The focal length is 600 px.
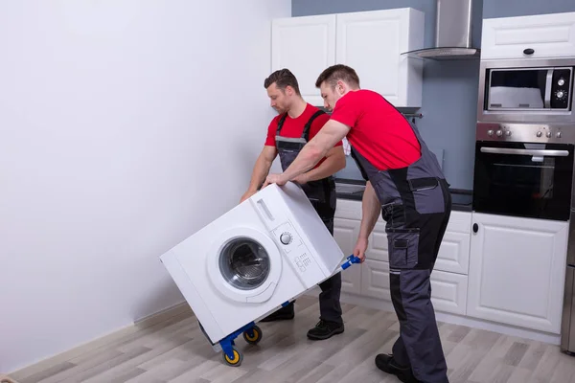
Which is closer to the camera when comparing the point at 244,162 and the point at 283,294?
the point at 283,294

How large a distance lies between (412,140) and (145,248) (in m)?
1.78

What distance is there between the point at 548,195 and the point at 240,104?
208cm

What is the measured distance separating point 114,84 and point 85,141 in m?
0.36

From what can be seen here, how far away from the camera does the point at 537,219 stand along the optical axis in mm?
3359

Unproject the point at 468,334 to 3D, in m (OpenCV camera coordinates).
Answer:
(1.08, 0.85, 3.55)

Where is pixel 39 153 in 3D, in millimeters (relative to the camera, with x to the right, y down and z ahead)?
(-1209, -185, 2906)

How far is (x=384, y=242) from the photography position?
3891 mm

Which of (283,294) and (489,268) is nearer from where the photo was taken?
(283,294)

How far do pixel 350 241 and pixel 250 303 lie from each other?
1257 millimetres

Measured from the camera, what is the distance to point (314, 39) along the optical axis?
420cm

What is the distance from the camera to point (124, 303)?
11.4 feet

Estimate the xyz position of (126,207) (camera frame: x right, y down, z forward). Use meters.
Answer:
(-0.92, 0.09, 3.42)

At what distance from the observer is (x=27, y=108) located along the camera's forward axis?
283cm

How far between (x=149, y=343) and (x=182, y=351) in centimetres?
24

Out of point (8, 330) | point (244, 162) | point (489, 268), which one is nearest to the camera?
point (8, 330)

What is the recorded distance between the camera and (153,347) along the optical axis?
3.33 metres

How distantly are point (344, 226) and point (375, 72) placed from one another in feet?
3.45

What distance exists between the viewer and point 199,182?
3.91 meters

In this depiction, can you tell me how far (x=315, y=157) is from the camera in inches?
106

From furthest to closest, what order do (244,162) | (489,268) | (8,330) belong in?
1. (244,162)
2. (489,268)
3. (8,330)

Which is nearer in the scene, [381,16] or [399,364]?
[399,364]

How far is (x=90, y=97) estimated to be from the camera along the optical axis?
10.3 feet
